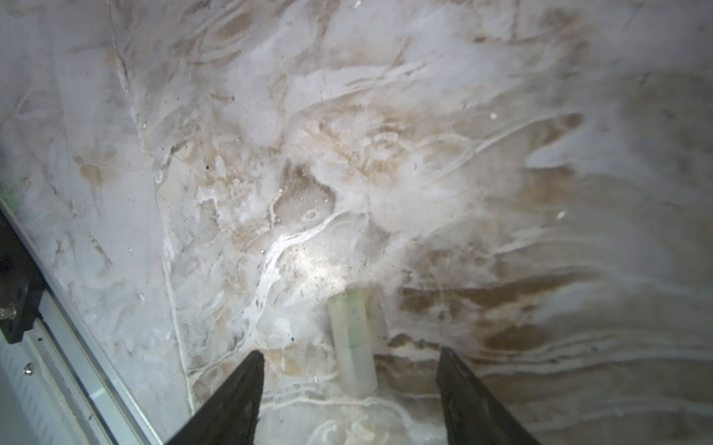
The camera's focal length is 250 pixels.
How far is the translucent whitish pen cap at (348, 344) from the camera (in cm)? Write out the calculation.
True size ≈ 1.7 cm
Edge pixels: (335, 347), (370, 341)
Size in the image = √((370 - 335)² + (347 - 341)²) = 36 px
Distance from the camera = focal length · true size / size in the image = 250 · 1.7 / 36 = 11.8 cm
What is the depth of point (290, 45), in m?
0.125
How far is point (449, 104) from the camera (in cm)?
9.9
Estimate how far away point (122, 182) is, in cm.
17.6
